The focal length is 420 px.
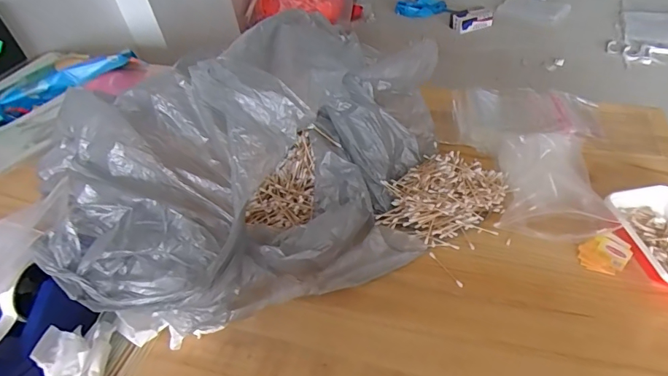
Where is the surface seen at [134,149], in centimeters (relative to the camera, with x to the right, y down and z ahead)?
(-25.8, -5.0, 57.6)

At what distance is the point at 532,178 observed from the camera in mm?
628

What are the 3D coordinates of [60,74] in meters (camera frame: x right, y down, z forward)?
(-0.625, -0.259, 1.036)

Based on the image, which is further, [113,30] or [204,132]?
[113,30]

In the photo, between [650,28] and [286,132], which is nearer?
[286,132]

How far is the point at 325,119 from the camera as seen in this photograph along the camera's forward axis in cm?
69.8

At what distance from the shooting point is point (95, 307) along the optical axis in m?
0.49

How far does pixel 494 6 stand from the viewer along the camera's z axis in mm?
2165

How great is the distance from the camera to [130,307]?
1.594ft

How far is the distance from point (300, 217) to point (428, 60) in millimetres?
328

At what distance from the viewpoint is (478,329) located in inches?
20.98

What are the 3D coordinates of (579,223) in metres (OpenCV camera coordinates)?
(0.374, 0.053, 0.609)

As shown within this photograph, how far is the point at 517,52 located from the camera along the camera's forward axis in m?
1.87

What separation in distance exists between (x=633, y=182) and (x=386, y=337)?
50.2cm

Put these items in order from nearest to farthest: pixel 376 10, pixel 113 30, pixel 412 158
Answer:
pixel 412 158, pixel 113 30, pixel 376 10

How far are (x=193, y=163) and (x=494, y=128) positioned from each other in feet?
1.78

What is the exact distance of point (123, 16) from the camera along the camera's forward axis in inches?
56.85

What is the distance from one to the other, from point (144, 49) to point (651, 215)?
145.8cm

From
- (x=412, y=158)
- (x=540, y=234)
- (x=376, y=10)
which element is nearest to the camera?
(x=540, y=234)

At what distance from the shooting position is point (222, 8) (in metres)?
1.67

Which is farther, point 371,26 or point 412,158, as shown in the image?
point 371,26

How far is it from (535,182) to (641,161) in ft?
0.80

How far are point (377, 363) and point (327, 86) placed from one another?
0.38 m
